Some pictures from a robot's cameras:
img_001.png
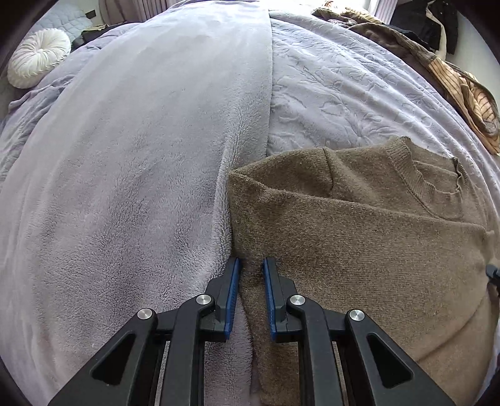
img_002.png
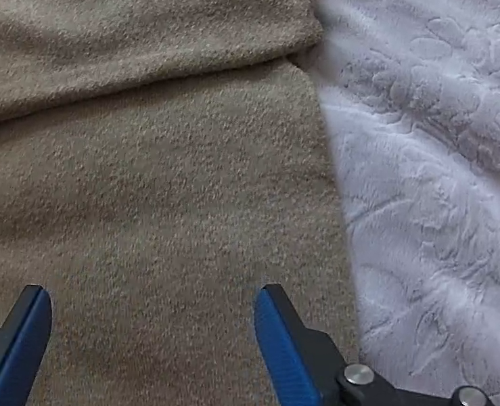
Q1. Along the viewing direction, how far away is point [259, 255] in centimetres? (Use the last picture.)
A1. 18.4 cm

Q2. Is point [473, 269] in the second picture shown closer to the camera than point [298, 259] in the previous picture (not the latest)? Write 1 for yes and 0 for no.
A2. 0

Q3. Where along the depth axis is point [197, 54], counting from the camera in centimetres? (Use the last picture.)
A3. 19.9 cm

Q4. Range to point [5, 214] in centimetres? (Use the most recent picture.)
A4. 19.0 cm

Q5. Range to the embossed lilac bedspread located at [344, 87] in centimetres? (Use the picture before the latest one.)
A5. 18.0 cm

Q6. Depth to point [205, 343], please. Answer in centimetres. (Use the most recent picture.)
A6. 17.7 cm

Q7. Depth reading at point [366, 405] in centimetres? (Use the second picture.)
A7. 7.2 cm

